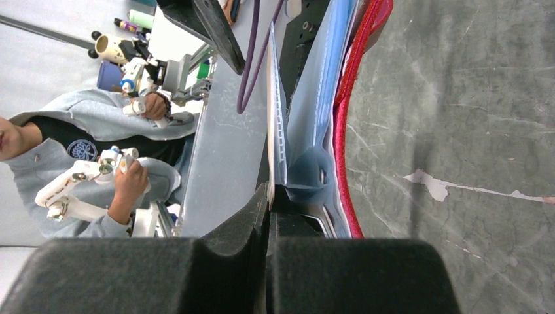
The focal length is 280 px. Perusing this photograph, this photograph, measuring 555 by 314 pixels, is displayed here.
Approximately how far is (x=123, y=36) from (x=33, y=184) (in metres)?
1.86

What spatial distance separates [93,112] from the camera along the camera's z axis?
1007 millimetres

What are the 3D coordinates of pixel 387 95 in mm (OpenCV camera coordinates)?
(86, -50, 234)

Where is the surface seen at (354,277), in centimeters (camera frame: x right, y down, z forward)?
(0.8, 1.3, 3.0)

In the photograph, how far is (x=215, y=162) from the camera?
58.6cm

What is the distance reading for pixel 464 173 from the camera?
170mm

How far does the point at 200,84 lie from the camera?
76.0 cm

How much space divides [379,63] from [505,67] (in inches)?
3.99

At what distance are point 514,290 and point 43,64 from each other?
2.83 m

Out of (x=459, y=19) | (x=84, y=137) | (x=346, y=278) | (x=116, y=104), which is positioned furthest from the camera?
(x=116, y=104)

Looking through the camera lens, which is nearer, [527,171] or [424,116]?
[527,171]

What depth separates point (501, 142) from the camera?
0.16 m

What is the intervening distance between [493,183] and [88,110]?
1.18 metres

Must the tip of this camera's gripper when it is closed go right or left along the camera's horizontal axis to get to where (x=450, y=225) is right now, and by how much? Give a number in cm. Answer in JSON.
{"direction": "right", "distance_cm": 10.8}

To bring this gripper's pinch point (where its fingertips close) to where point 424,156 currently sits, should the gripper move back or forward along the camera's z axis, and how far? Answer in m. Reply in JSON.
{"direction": "forward", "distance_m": 0.046}

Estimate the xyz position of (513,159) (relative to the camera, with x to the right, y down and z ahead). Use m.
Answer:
(0.123, 0.002, 0.150)

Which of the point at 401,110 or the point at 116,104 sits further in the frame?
the point at 116,104

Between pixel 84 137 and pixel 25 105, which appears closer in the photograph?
pixel 84 137

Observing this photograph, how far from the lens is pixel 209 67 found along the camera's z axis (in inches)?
31.93

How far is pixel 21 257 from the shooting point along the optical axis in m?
2.08

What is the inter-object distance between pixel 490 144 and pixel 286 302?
17.8 cm

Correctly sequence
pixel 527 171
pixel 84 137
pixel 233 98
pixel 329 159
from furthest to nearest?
1. pixel 84 137
2. pixel 233 98
3. pixel 527 171
4. pixel 329 159

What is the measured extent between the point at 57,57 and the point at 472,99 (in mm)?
2771

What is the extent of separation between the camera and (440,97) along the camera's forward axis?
0.633 feet

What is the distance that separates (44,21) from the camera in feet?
6.83

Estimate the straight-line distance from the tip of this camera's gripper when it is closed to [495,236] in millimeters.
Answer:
122

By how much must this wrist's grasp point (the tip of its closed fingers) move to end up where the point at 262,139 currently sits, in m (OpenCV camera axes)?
(-0.023, -0.042, 0.261)
